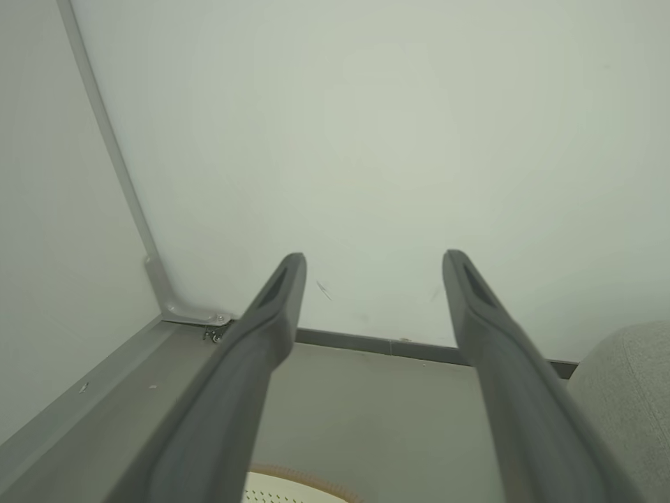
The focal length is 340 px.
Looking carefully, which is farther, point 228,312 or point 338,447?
point 228,312

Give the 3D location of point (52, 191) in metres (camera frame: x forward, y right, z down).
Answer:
(0.786, -0.615, -0.131)

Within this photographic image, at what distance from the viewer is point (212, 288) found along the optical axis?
1035mm

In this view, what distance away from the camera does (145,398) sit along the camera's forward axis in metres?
0.867

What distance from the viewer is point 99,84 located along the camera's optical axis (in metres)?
0.865

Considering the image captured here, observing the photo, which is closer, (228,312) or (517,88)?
(517,88)

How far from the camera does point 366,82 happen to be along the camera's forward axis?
0.638m

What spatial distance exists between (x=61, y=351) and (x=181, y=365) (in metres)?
0.276

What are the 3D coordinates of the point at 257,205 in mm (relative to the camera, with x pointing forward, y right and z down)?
(848, -183, -109)

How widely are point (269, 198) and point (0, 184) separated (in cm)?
51.4

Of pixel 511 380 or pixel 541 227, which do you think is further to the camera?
pixel 541 227

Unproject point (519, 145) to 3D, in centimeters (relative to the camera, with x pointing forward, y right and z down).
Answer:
(58.8, 31.8, -18.3)

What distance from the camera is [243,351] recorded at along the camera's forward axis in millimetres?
78

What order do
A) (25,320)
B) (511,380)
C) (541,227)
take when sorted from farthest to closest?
(25,320) > (541,227) > (511,380)

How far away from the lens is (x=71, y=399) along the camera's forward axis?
2.649 ft

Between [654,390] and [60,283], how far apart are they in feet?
3.468

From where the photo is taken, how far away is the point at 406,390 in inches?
30.98

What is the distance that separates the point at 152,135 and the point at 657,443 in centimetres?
104.6

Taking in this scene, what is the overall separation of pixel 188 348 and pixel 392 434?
64.6 centimetres

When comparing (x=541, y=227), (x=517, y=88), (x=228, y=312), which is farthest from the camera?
(x=228, y=312)

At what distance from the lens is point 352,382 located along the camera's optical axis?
2.726ft

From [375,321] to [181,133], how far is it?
0.643 metres

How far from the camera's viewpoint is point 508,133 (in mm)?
585
